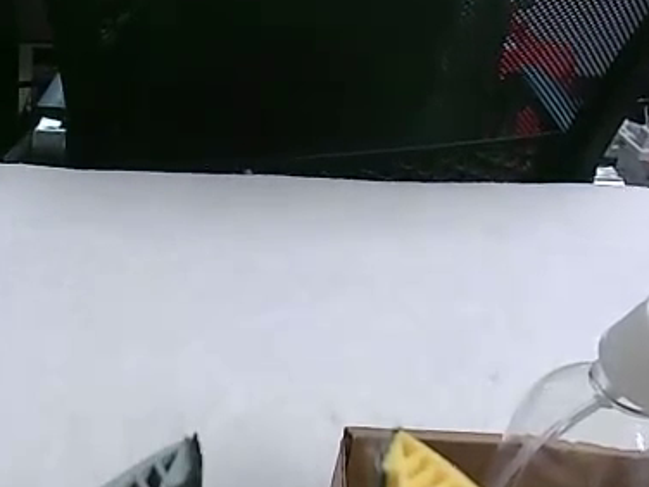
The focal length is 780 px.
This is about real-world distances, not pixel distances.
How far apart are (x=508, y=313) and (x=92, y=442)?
0.167m

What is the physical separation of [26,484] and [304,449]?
0.091 m

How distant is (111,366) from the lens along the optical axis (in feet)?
0.907

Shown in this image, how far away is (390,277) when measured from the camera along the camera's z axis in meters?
0.326

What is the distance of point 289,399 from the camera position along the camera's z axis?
0.274 metres

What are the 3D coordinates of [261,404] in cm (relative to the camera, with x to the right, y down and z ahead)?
(-2.2, 5.7, 27.1)

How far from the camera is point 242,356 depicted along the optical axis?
285 millimetres

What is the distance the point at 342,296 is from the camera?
0.315 meters

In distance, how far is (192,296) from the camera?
1.000 feet

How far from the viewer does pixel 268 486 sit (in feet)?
0.808

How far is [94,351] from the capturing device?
0.280 metres

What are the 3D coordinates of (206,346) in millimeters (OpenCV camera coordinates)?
(-44, 38, 287)

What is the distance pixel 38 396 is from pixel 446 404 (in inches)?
5.66

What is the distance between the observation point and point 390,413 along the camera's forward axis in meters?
0.276

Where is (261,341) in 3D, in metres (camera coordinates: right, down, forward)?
(-0.024, 0.037, 0.292)
